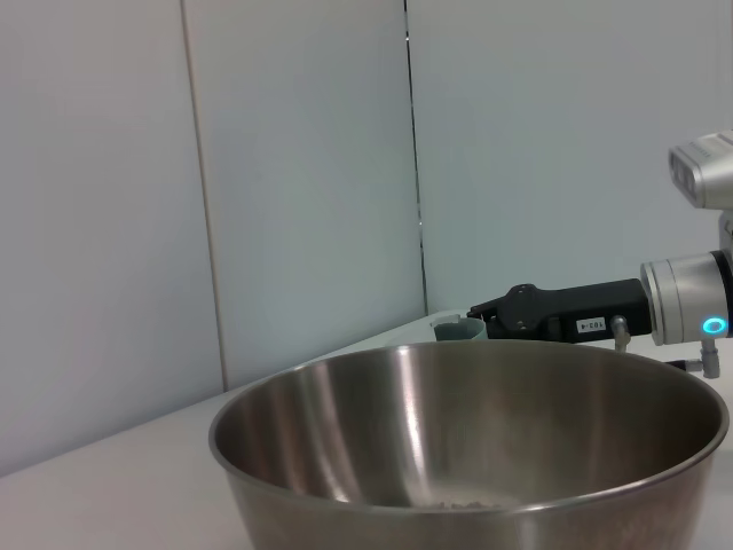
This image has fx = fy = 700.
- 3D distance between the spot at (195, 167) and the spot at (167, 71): 0.087 m.
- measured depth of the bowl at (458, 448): 0.385 m.
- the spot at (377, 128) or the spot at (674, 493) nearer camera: The spot at (674, 493).
